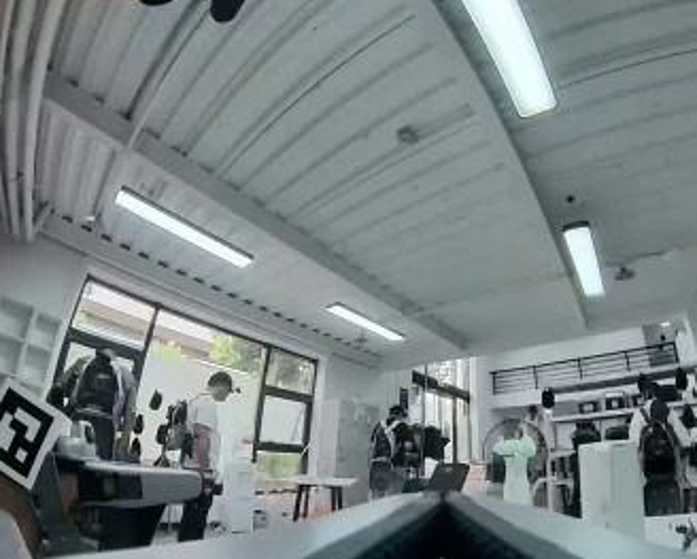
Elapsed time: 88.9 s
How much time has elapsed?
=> 88.9 seconds have elapsed.
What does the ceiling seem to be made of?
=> It seems to be made of corrugated metal.
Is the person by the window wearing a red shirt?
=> No, the shirt is white.
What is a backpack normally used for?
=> It is used for carrying belongings on your back.
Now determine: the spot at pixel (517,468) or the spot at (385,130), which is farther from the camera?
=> the spot at (385,130)
